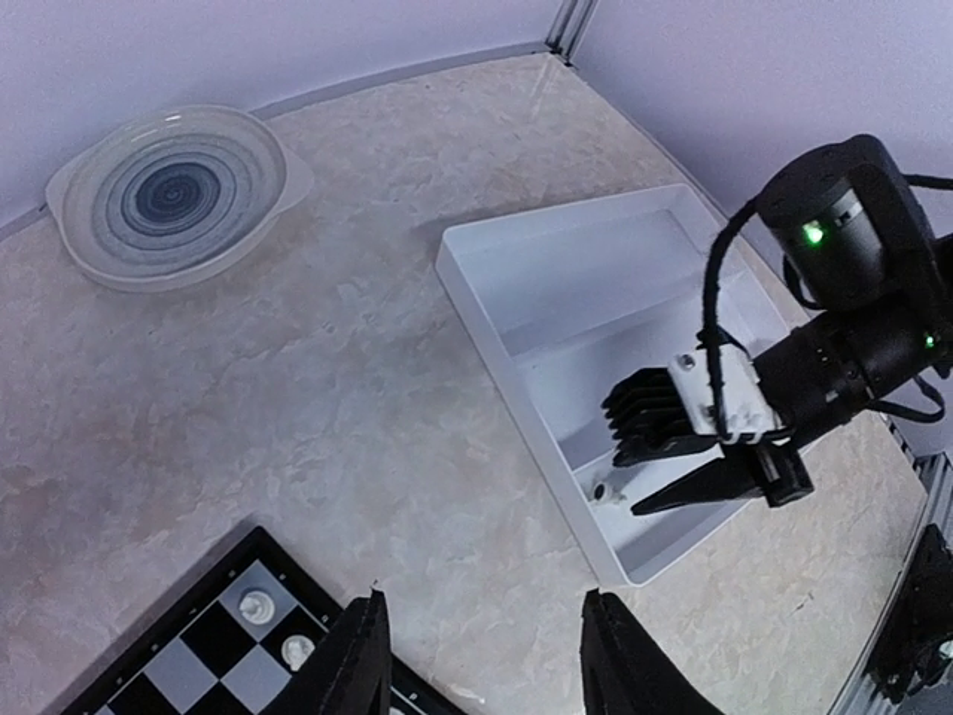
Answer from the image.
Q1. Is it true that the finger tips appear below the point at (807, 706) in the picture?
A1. no

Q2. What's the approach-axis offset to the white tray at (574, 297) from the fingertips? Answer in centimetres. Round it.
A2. 32

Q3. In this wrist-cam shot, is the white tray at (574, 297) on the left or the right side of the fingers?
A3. right

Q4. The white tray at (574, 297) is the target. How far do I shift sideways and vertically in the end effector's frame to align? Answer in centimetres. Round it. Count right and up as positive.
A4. (8, -5)

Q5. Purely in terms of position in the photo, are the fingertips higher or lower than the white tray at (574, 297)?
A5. lower

